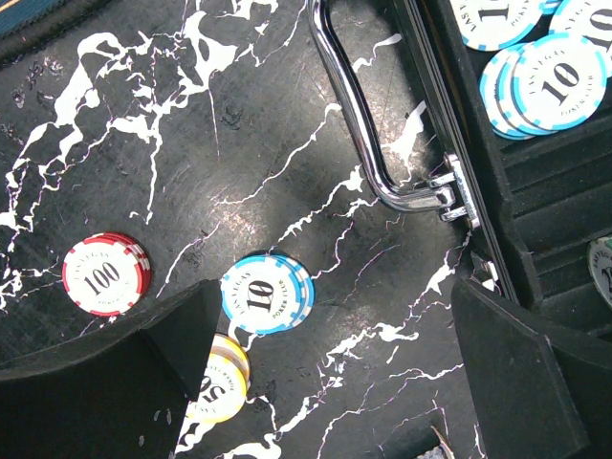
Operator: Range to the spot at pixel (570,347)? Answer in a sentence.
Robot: From the lens, the spot at pixel (570,347) is about 7.7 centimetres away.
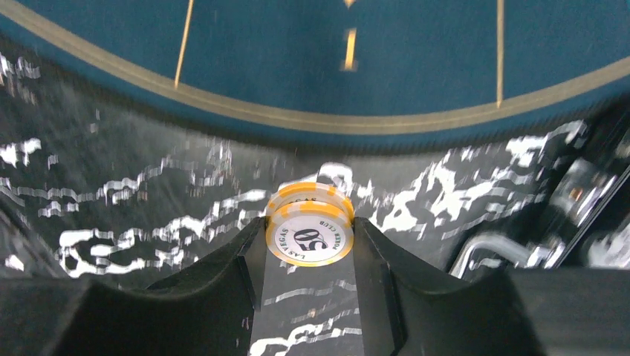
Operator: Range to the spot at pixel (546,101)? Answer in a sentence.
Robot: From the lens, the spot at pixel (546,101) is about 16.9 centimetres away.
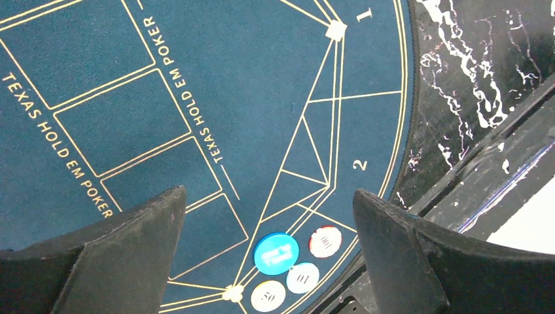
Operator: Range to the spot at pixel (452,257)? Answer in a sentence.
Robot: From the lens, the spot at pixel (452,257) is about 6.8 centimetres away.
